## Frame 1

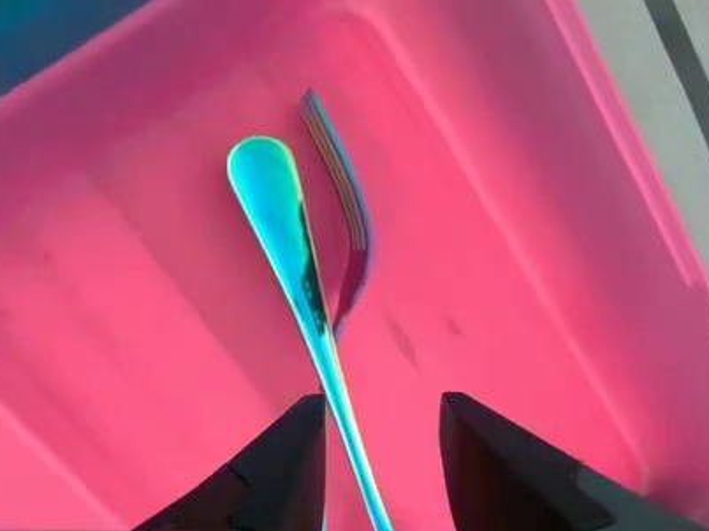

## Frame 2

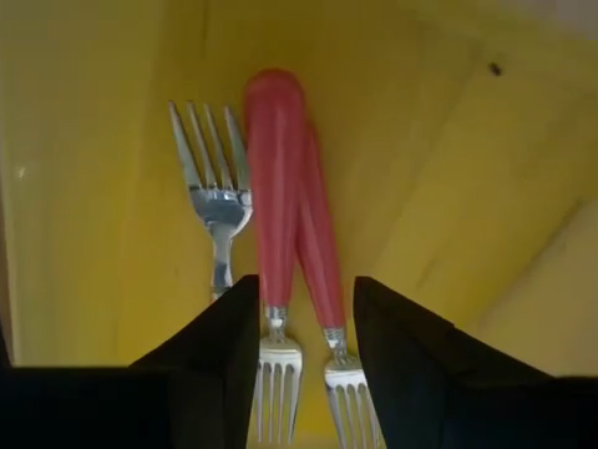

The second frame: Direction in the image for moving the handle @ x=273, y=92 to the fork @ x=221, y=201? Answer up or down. Down.
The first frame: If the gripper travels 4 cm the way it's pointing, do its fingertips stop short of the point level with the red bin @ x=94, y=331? Yes.
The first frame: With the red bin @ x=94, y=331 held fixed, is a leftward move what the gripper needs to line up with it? Yes.
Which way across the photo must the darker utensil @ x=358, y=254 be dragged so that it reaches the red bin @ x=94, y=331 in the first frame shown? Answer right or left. Left.
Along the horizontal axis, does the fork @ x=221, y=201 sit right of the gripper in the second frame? No.
